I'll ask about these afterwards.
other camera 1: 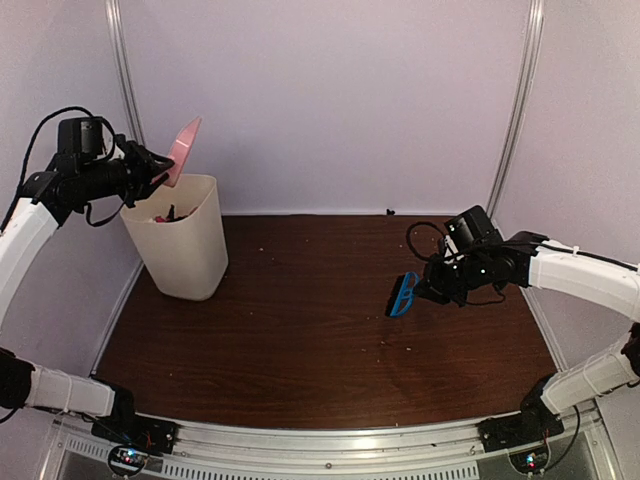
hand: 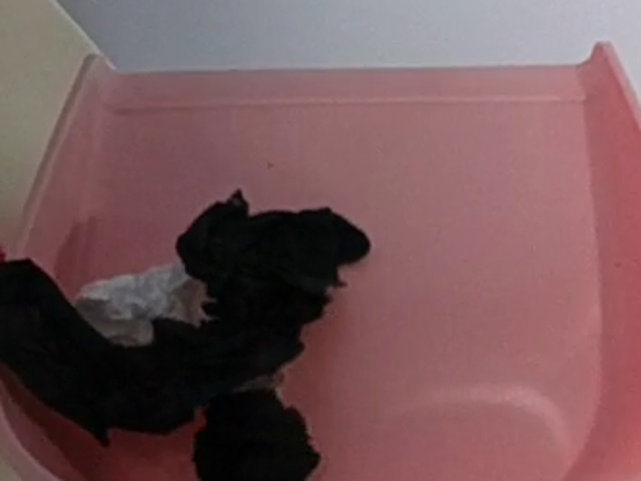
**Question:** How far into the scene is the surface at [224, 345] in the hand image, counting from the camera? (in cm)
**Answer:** 13.3

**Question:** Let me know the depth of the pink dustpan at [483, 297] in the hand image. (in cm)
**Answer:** 14.1

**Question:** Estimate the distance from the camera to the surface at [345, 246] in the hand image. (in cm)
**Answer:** 14.7

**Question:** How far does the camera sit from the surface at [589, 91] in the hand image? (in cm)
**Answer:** 16.0

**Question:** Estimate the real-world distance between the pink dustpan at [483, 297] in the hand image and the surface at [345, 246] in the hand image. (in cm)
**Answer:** 3.3

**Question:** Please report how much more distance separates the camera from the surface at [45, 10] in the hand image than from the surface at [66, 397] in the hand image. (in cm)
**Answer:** 11.5

